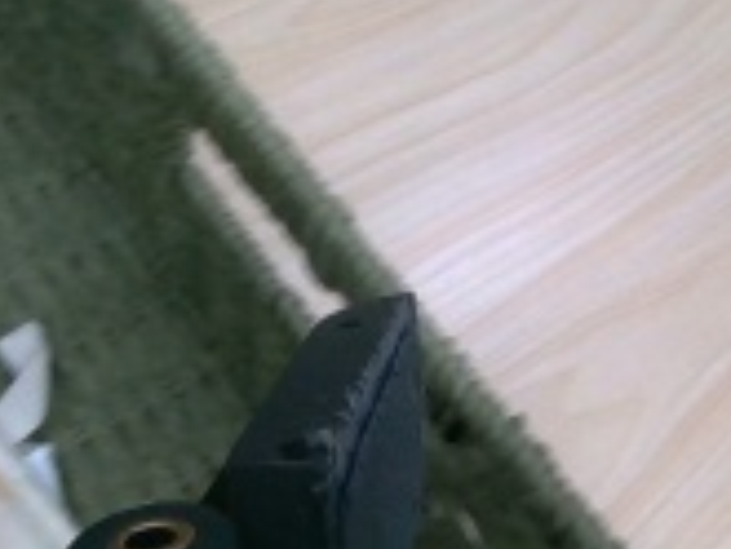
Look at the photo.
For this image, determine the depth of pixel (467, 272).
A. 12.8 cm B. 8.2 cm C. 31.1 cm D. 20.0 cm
C. 31.1 cm
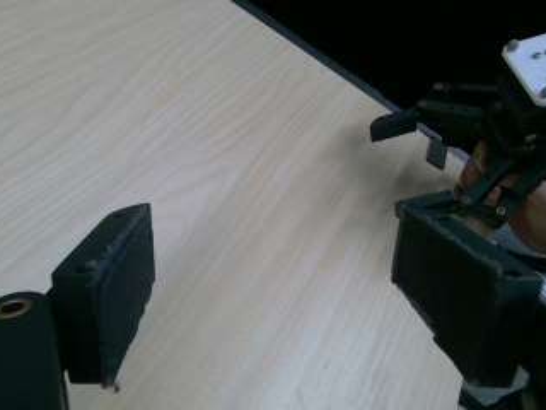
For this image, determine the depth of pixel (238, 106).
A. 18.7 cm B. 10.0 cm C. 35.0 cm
C. 35.0 cm
